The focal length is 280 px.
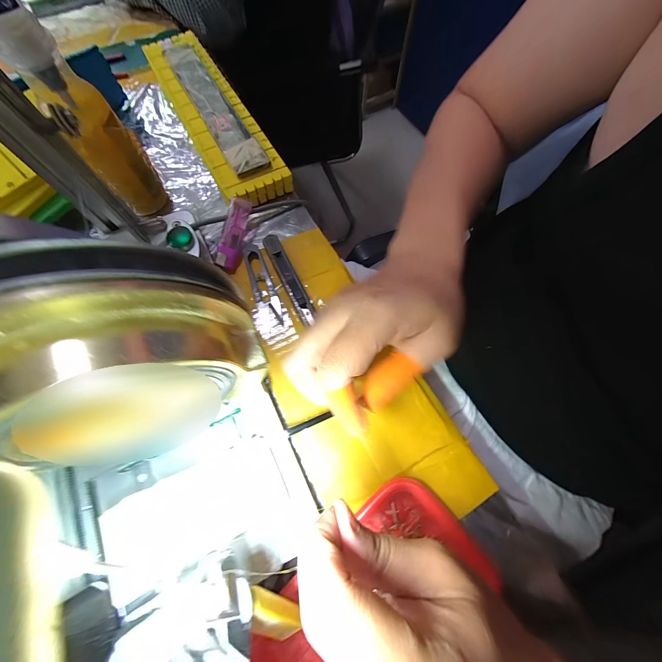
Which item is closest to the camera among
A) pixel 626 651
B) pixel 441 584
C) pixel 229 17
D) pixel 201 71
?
pixel 441 584

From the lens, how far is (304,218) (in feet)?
1.119

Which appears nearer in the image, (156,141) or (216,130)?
(216,130)

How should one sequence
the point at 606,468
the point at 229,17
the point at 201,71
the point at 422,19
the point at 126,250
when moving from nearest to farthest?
the point at 126,250 → the point at 606,468 → the point at 201,71 → the point at 229,17 → the point at 422,19

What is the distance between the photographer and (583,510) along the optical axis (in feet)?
1.029

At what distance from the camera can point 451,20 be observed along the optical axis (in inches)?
46.50

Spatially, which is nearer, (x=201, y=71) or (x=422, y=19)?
(x=201, y=71)

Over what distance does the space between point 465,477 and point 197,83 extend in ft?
1.851

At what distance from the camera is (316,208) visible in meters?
1.265

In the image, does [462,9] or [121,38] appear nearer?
[121,38]

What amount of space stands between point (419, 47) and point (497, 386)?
62.51 inches

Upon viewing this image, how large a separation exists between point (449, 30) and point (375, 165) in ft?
1.870

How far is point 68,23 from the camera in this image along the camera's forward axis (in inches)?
19.02

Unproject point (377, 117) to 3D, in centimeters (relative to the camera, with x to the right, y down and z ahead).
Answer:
(23.4, -108.2, 142.5)

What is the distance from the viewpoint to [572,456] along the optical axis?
31.4 centimetres

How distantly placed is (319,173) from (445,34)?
82.6 centimetres

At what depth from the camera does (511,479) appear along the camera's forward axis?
29.2 cm

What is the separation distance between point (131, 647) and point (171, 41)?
654mm

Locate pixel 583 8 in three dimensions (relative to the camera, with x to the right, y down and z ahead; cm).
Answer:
(16.6, -21.2, 18.6)

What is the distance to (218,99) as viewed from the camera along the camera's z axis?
0.371 meters

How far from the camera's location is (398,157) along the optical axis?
1.568 metres

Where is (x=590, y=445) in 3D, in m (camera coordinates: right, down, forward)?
(0.289, 0.127, 0.314)

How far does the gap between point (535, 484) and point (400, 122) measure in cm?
172.8
